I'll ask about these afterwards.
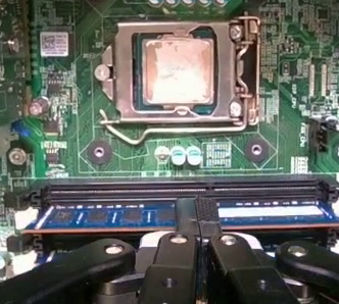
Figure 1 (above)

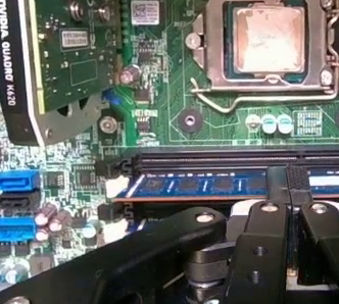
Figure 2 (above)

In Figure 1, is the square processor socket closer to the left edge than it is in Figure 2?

yes

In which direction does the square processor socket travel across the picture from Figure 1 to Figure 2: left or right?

right

